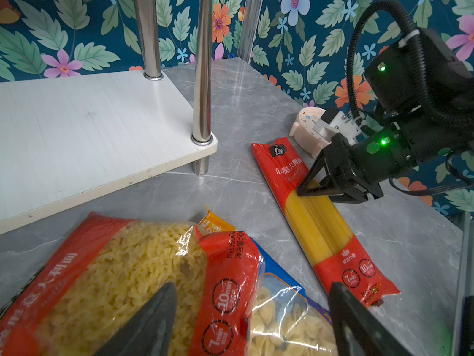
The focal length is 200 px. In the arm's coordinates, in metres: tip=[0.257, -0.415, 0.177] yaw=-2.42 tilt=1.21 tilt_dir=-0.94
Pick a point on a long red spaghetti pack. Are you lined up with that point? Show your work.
Long red spaghetti pack: at (340, 260)
Where the gripper would land if lowered vertically: (228, 323)
Offset right in the image ~ 0.159 m
Offset up in the image ~ 0.080 m
Image right, in the arm's axes = (cos(yaw), sin(yaw)) = (cos(-2.42), sin(-2.42)) = (-0.751, -0.661)
Image up, in the arm's axes = (-sin(yaw), cos(yaw)) = (0.661, -0.751)
Move = offset right * image right + offset up * image up = 0.159 * (-0.751, -0.661) + 0.080 * (0.661, -0.751) = (-0.067, -0.165) m
New position = tip + move = (0.257, -0.415) + (-0.067, -0.165) = (0.190, -0.580) m
Length of the move = sqrt((-0.067)**2 + (-0.165)**2) = 0.178 m
Lined up (within 0.02 m)? 0.178 >= 0.02, so no
